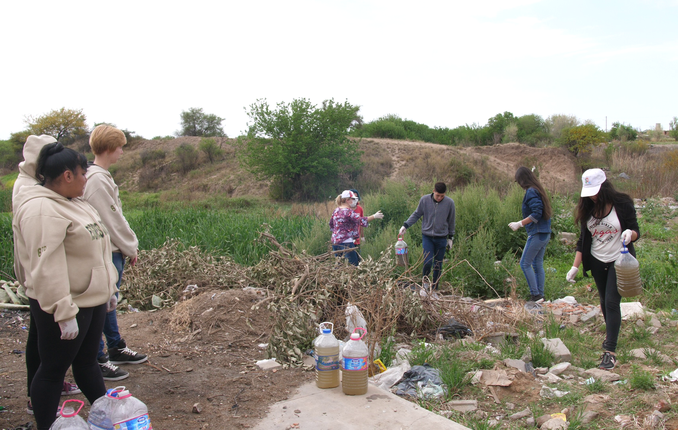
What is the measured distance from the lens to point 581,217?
4125 mm

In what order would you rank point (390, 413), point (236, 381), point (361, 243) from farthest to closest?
point (361, 243) > point (236, 381) > point (390, 413)

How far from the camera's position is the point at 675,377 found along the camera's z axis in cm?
344

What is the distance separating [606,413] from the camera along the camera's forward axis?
3.05 metres

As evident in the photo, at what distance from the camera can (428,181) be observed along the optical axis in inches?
979

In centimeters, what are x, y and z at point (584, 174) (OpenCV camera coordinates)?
(211, -34, 398)

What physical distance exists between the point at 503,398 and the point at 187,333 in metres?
2.99

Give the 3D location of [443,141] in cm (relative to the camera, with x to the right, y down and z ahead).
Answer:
(872, -610, 3853)

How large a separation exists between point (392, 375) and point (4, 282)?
5502 millimetres

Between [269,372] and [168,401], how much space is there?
817 millimetres

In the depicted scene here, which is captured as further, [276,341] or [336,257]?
[336,257]

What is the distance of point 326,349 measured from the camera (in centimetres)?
325

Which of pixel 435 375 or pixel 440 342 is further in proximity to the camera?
pixel 440 342

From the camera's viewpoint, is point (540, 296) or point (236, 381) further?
point (540, 296)

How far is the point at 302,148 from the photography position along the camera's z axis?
2341 centimetres

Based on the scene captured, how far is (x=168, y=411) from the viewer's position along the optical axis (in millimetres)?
2986

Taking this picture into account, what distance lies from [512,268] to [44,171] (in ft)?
20.4

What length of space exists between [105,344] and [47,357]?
2.24m

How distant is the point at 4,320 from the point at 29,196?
3536mm

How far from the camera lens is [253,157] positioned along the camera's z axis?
2423cm

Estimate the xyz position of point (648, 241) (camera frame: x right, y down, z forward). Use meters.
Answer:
(6.40, 0.55, 9.59)

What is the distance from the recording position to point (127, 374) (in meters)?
3.48

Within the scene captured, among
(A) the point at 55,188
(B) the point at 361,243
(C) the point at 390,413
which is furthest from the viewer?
(B) the point at 361,243
